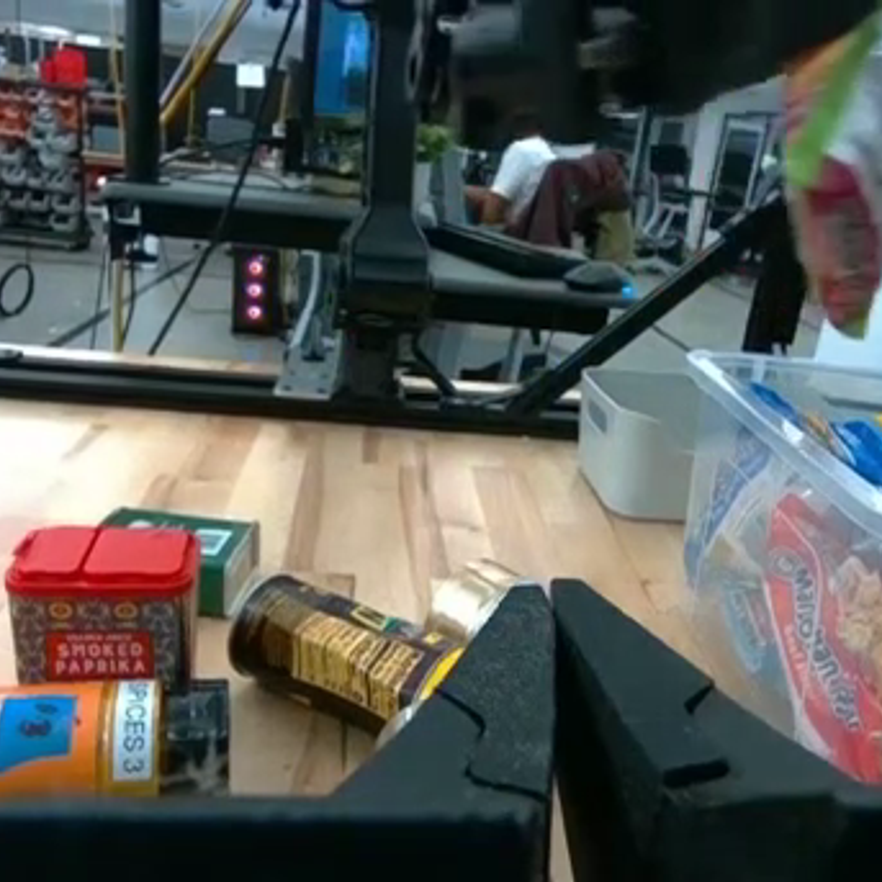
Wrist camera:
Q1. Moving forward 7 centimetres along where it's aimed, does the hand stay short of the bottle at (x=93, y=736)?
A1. Yep

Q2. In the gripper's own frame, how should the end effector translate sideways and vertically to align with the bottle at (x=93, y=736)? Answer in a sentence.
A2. To line the gripper up with the bottle at (x=93, y=736) in its own frame, it should move 135 millimetres left and 123 millimetres down.

